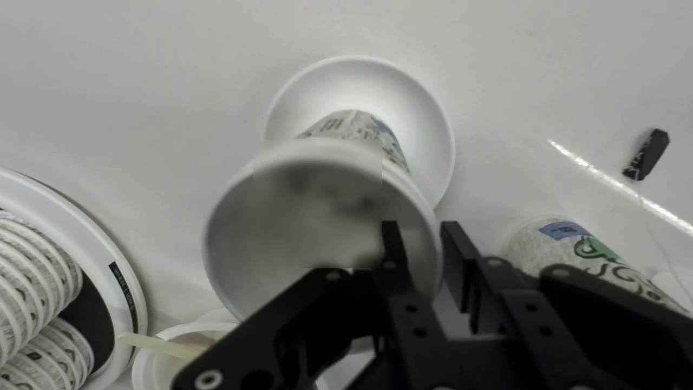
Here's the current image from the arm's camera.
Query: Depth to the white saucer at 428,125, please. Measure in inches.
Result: 9.4
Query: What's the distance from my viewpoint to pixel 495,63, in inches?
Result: 9.2
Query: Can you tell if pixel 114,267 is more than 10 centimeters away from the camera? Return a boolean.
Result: True
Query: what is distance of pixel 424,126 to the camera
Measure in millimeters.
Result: 241
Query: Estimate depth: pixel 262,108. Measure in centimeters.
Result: 25.7
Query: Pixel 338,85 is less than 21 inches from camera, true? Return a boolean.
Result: True
